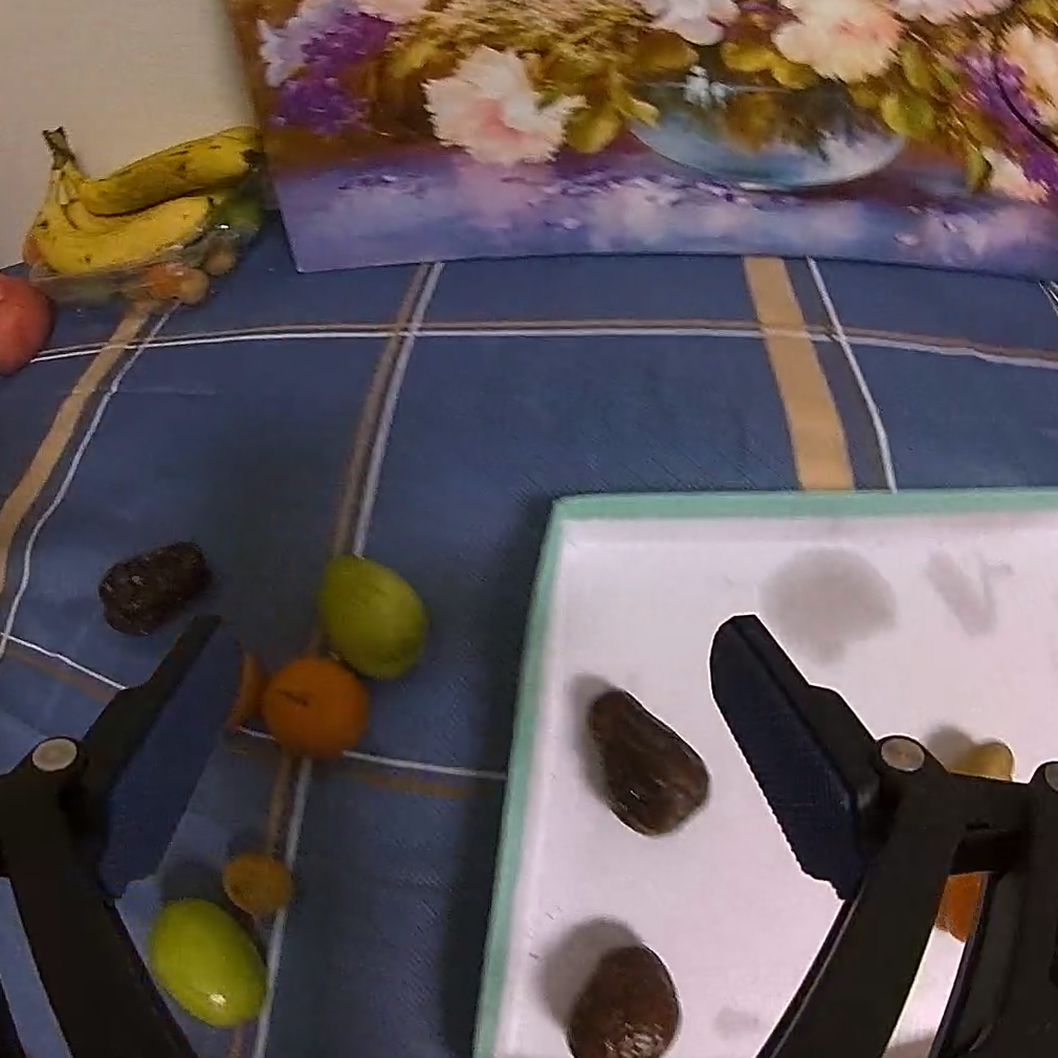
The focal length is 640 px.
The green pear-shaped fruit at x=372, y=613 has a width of 4.1 centimetres.
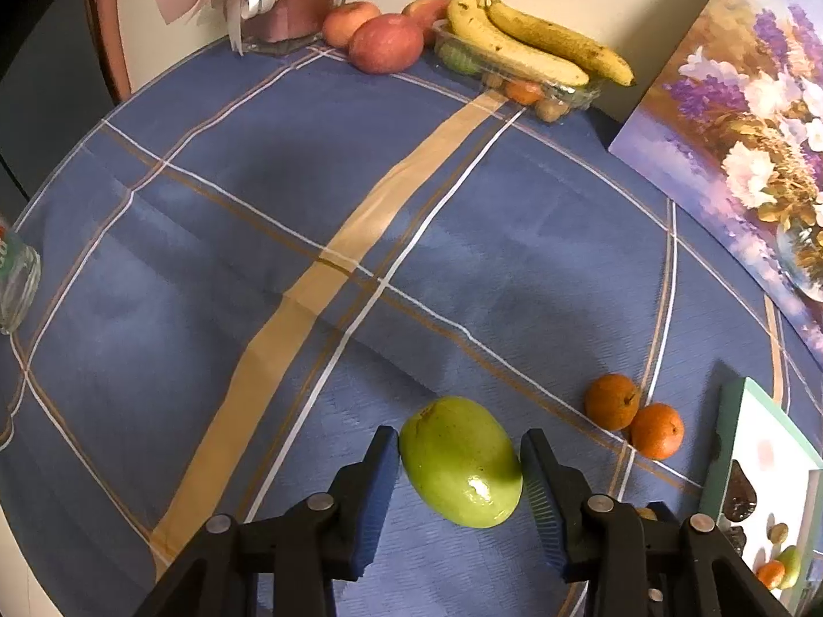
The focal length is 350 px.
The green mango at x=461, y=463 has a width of 3.5 centimetres.
